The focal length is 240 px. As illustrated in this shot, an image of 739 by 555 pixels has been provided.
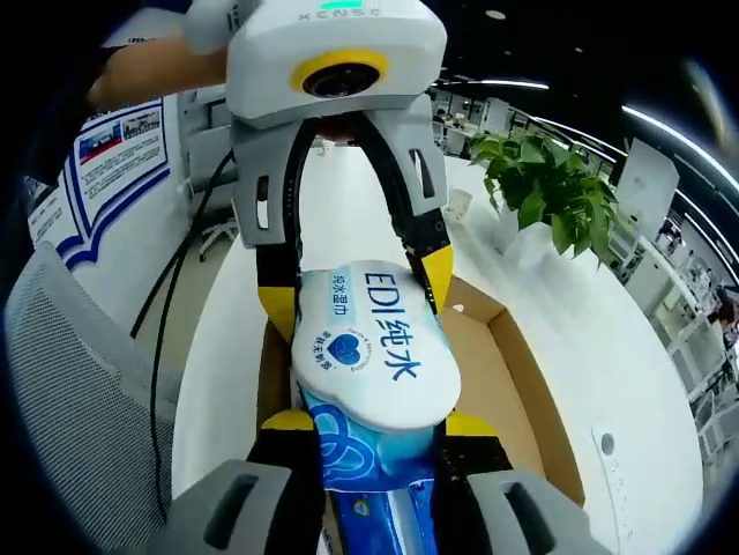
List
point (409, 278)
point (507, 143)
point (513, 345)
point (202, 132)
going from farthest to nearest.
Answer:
1. point (202, 132)
2. point (507, 143)
3. point (513, 345)
4. point (409, 278)

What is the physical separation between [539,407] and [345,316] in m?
0.27

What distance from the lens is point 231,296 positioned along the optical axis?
1.138 ft

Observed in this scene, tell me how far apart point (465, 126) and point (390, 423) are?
627.9 centimetres

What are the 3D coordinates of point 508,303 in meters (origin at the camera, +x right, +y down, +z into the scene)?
(0.233, 0.012, 0.406)

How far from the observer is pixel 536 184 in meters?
0.35

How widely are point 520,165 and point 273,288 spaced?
489mm

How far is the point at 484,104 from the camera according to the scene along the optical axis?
4.26 meters

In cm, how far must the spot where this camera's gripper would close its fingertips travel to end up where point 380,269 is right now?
7.4

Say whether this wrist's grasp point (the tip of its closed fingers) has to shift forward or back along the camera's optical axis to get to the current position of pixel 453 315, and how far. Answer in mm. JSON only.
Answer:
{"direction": "forward", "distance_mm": 160}

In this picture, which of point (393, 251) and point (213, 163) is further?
point (213, 163)

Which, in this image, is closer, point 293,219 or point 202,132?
point 293,219

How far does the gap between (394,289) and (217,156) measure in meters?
2.04

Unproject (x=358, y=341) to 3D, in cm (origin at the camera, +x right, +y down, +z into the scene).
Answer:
(-1.0, 2.0, 10.5)

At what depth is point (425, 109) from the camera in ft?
0.30

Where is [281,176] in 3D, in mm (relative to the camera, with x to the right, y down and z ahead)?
(-46, -55, 96)

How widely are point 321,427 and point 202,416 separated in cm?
24.5

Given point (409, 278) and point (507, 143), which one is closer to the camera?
point (409, 278)

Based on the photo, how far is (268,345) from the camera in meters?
0.20

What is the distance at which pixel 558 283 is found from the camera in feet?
1.59

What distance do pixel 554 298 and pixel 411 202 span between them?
0.49 m

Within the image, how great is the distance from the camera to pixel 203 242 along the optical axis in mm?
1662

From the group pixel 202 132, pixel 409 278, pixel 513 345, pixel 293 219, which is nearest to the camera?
pixel 293 219

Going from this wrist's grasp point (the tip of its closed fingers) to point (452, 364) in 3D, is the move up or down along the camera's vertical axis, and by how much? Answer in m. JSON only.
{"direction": "up", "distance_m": 0.025}

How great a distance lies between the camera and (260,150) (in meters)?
0.09

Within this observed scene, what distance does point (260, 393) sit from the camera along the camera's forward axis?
0.543ft

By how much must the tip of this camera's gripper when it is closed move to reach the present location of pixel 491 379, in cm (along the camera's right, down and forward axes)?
(11.9, 4.4, 13.1)
